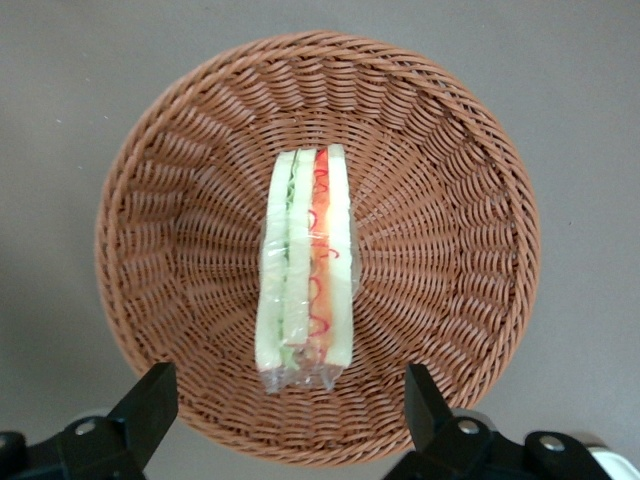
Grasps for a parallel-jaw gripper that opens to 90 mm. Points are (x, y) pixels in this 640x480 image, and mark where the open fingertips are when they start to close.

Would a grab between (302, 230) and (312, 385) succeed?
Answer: No

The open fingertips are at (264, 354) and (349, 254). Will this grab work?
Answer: No

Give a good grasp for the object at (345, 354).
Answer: [[243, 263], [373, 271]]

